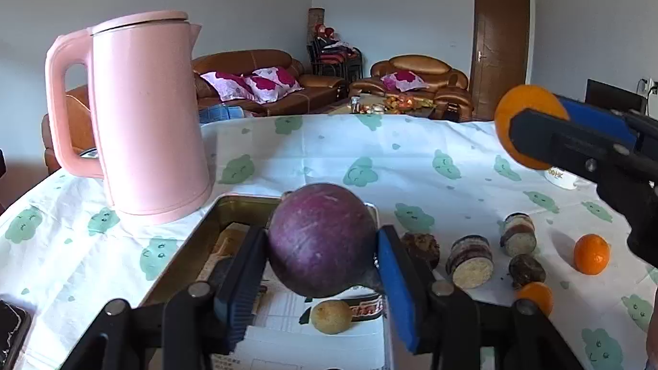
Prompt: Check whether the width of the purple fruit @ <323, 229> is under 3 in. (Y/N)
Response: Y.

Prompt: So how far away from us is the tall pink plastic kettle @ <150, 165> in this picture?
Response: 10.8 in.

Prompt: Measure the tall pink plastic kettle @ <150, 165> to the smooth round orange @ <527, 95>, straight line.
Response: 12.7 in.

